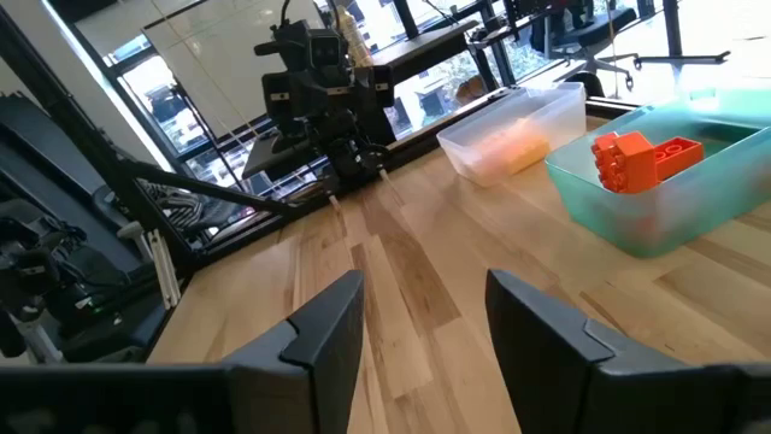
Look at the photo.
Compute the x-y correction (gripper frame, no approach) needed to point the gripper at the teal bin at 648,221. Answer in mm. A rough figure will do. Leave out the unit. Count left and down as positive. -177, 47
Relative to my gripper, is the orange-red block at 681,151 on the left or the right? right
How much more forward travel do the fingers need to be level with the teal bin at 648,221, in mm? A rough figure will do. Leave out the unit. 172
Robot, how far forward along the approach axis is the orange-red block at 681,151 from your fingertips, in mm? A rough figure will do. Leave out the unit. 278
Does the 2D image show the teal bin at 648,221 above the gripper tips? yes
